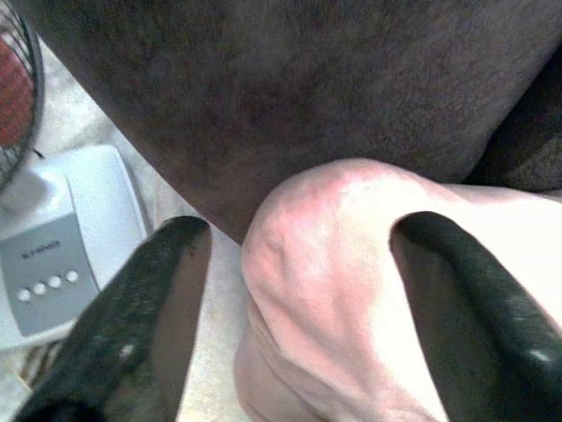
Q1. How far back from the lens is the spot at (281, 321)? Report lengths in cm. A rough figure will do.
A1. 16cm

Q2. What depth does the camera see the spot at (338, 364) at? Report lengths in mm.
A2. 151mm

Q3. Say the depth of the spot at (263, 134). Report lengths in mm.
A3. 174mm

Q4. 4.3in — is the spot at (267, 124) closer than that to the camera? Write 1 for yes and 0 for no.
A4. 0

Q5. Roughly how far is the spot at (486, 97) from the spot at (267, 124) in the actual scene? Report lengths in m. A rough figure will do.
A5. 0.10m

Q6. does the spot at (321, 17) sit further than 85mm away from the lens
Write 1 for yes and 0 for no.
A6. 1

